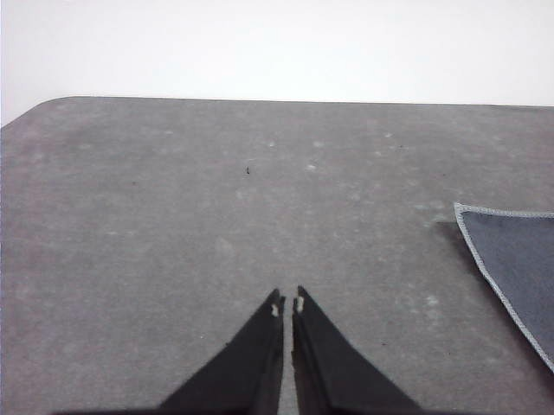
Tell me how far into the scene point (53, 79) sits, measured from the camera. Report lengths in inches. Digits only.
26.6
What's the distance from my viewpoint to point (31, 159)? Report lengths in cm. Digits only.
47.0
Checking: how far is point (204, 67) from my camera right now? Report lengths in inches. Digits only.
26.6
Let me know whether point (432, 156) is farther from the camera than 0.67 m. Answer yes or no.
No.
